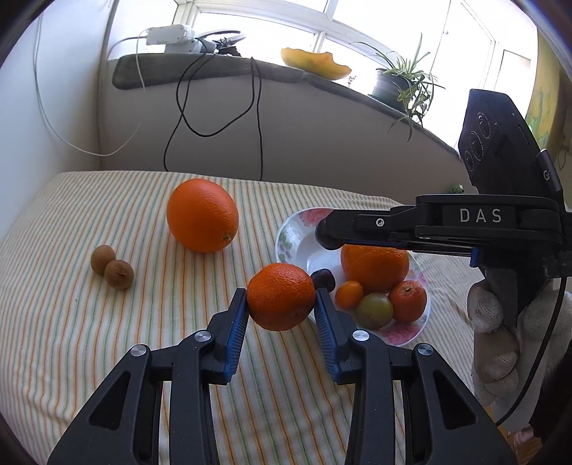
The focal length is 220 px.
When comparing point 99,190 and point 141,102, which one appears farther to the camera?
point 141,102

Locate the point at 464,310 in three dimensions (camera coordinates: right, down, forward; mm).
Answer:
(275, 108, 231)

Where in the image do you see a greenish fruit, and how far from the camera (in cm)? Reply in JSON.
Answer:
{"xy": [374, 309], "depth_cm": 16.2}

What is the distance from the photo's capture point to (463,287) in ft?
0.89

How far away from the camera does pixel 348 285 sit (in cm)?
18.2

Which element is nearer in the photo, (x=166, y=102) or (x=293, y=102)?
(x=166, y=102)

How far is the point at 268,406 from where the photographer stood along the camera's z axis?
4.49 inches

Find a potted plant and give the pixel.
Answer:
(400, 84)

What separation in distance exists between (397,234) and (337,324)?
0.182 ft

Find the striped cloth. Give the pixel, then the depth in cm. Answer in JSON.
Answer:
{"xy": [107, 322], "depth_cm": 12.1}

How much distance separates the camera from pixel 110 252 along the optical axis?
0.15 m

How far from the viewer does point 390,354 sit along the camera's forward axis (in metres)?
0.07

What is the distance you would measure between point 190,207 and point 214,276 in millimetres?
63

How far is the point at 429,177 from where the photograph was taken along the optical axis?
636 mm

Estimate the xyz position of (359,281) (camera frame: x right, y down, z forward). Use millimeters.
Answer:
(70, 39, 186)

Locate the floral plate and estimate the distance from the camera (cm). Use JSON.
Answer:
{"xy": [291, 234], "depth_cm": 21.3}

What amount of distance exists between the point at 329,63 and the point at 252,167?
1.013 ft

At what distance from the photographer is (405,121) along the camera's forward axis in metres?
0.47

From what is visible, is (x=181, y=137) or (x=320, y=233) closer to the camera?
(x=320, y=233)

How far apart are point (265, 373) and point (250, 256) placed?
0.375 ft

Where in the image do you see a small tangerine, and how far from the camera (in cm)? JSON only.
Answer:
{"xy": [281, 296], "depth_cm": 10.3}

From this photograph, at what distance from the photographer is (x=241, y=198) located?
0.28 m

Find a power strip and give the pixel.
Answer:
[172,36]
